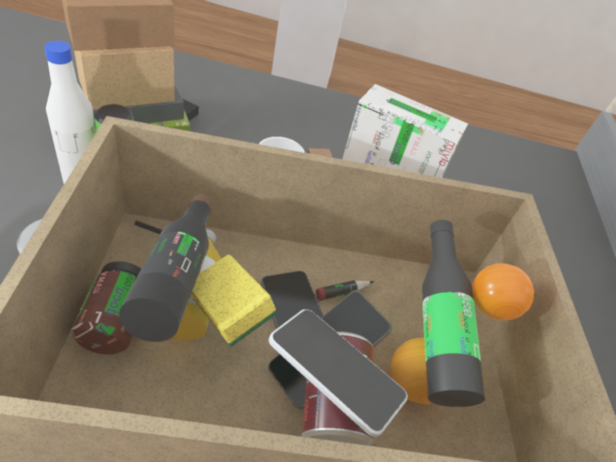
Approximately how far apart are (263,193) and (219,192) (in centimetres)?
6.5

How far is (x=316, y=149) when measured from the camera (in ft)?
3.063

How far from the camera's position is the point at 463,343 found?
54.1 cm

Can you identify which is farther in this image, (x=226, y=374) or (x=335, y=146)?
(x=335, y=146)

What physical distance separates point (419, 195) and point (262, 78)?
0.573 m

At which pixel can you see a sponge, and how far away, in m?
[232, 299], 0.551 m

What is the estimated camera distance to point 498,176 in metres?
1.020

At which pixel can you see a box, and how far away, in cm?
[127, 75], 80.4 cm

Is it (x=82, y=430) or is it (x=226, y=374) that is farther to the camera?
(x=226, y=374)

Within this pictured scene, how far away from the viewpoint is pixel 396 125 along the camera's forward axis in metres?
0.715

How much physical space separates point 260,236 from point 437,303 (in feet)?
1.049

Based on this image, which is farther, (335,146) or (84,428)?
(335,146)

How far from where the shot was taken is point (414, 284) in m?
0.775

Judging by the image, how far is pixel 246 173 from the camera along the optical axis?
697 mm

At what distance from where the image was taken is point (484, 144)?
1.096 m

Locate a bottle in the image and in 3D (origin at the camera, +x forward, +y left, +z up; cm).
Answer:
[450,326], at (55.3, -15.9, -10.7)

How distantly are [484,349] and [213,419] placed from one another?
39.3 cm

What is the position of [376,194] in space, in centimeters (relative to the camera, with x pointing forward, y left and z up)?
(70.9, -9.9, 5.2)

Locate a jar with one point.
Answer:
(104, 310)

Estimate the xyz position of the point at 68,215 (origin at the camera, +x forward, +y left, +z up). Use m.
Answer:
(0.557, 0.269, 0.017)

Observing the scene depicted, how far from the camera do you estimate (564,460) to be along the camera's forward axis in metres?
0.523
